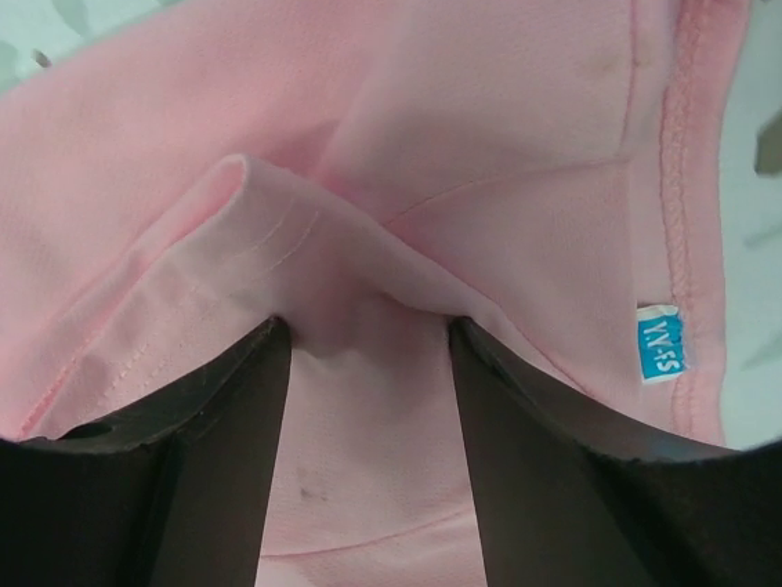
(1) Estimate the small blue label at (661, 328)'s real width, not how big it looks in the image.
Solution: Approximately 1.1 cm.
